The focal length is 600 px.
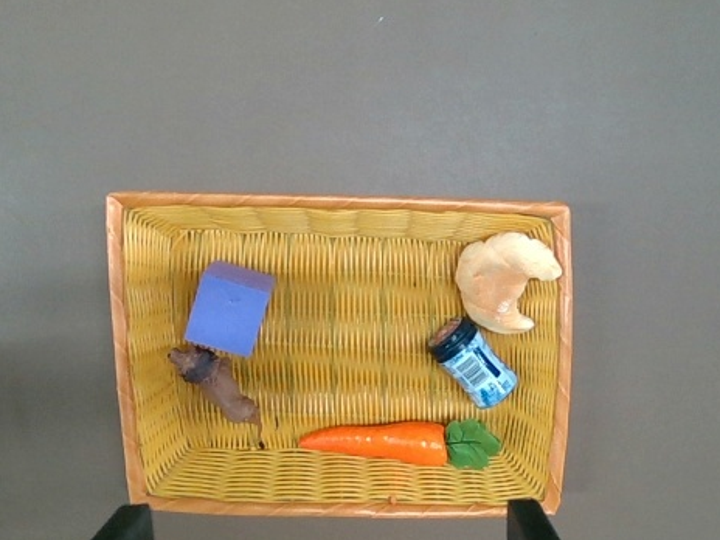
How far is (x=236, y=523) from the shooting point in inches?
23.70

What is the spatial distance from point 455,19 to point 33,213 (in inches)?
17.08

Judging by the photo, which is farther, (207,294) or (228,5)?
(228,5)

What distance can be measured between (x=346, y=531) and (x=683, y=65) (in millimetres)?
558

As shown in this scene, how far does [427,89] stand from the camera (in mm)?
561

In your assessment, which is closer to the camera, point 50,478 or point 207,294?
point 207,294

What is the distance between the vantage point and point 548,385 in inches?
21.20

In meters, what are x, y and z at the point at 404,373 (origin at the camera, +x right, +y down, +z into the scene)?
(0.043, 0.101, 0.584)

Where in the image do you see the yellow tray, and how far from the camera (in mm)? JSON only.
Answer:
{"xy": [340, 204], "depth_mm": 507}

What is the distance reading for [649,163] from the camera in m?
0.567

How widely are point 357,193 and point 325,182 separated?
1.27 inches

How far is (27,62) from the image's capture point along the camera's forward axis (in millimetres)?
559

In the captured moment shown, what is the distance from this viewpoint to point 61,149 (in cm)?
56.7

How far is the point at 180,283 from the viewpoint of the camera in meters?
0.565

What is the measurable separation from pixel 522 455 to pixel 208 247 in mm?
357

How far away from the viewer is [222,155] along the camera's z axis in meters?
0.567

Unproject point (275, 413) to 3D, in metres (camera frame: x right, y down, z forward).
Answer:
(-0.083, 0.141, 0.587)

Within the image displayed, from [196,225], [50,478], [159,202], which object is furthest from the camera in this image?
[50,478]
